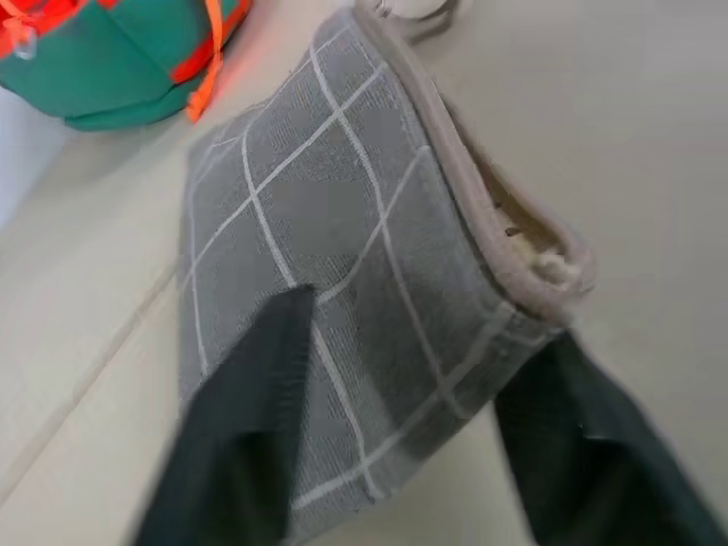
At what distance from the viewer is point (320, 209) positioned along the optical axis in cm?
12.9

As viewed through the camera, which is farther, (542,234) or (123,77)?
(123,77)

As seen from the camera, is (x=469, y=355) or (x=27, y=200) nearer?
(x=469, y=355)

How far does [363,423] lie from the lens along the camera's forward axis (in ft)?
0.310

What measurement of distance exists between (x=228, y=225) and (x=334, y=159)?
0.191 ft

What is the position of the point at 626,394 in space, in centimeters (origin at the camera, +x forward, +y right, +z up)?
(6.5, 3.9, -1.8)

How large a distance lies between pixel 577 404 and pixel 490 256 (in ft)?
0.079

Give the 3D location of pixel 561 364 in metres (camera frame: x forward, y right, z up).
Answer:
(0.063, 0.028, -0.013)

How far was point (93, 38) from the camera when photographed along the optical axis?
1.020 ft

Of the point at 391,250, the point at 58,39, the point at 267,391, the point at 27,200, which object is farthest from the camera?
the point at 27,200

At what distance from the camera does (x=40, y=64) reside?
0.348 m

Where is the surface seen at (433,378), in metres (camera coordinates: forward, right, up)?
(0.075, 0.012, -0.017)

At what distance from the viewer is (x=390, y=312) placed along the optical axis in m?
0.090

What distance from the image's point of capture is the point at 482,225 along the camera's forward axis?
0.070 m

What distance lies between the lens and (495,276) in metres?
0.065

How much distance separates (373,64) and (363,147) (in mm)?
24

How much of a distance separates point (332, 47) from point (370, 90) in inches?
1.31

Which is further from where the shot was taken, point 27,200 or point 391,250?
point 27,200

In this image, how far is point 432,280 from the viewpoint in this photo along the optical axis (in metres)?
0.078

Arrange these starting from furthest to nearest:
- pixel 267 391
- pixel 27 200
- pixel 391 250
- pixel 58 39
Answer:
pixel 27 200, pixel 58 39, pixel 391 250, pixel 267 391

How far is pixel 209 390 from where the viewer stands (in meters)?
0.069

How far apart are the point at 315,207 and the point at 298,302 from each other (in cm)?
5.4

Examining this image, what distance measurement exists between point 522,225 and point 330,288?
0.059m
